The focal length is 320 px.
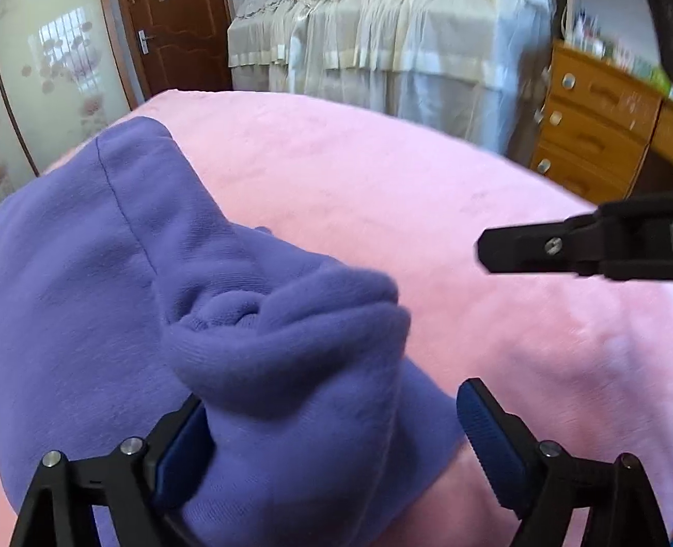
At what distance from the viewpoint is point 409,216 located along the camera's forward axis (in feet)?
0.979

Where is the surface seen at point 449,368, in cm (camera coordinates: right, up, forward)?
(7.6, -6.3, 19.5)

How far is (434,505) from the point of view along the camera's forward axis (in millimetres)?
132

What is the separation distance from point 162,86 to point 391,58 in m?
2.025

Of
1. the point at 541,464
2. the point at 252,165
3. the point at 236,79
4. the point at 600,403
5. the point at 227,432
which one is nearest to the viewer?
the point at 541,464

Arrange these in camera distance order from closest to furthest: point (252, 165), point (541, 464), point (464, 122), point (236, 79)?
point (541, 464) < point (252, 165) < point (464, 122) < point (236, 79)

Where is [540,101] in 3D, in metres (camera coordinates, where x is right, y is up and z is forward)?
(0.656, 0.579, 0.766)

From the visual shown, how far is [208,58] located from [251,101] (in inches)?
85.96

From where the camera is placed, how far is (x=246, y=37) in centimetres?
126.6

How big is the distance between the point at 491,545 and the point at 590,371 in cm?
14.7

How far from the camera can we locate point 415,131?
0.440 m

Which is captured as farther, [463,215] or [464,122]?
[464,122]

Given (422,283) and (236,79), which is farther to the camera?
(236,79)

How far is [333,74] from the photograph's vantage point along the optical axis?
3.358ft

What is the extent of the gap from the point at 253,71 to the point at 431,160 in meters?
1.463

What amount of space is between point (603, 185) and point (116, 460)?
1.093 metres

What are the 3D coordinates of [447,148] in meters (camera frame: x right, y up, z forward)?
(0.154, 0.177, 0.401)

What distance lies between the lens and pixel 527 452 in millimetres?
66

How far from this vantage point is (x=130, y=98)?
4.629ft

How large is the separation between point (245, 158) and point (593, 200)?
95.9 centimetres

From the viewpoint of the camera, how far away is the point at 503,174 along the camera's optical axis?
35.3 cm

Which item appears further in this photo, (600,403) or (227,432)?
(600,403)

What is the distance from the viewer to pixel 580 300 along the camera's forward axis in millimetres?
215
